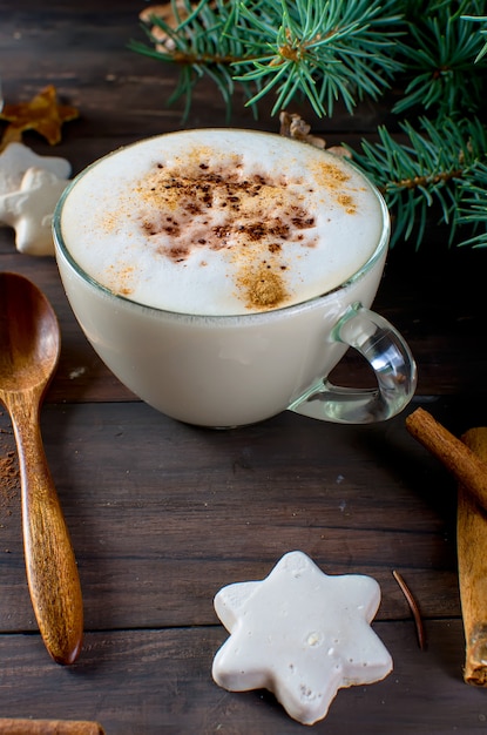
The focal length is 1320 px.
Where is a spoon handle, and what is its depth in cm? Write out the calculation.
Pixel: (47, 541)
Edges: (24, 393), (68, 661)
Size in pixels = sqrt((68 - 24)**2 + (661 - 393)**2) = 272 px
Physical size ~ 7.8 cm
Distance from the camera = focal length * physical size / size in pixels = 1320 * 7.8 / 272 = 37.9 cm
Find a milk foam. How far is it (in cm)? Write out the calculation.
Pixel: (221, 221)
Edges: (61, 223), (383, 221)
Size in pixels = sqrt((383 - 61)**2 + (223 - 221)**2) = 322 px
Physical size ~ 9.6 cm
Distance from the camera = focal length * physical size / size in pixels = 1320 * 9.6 / 322 = 39.4 cm
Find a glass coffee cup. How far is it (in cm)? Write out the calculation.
Pixel: (232, 277)
Edges: (63, 196), (416, 372)
Size in pixels = sqrt((416 - 63)**2 + (372 - 196)**2) = 394 px
Physical size ~ 11.7 cm
Distance from the camera = focal length * physical size / size in pixels = 1320 * 11.7 / 394 = 39.2 cm
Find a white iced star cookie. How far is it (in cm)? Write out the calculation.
Pixel: (299, 636)
Edges: (222, 646), (377, 636)
Size in pixels = sqrt((377 - 222)**2 + (646 - 636)**2) = 155 px
Physical size ~ 4.3 cm
Distance from the camera = focal length * physical size / size in pixels = 1320 * 4.3 / 155 = 36.6 cm
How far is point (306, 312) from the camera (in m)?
0.376
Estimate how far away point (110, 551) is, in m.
0.395
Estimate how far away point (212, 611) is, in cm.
38.0
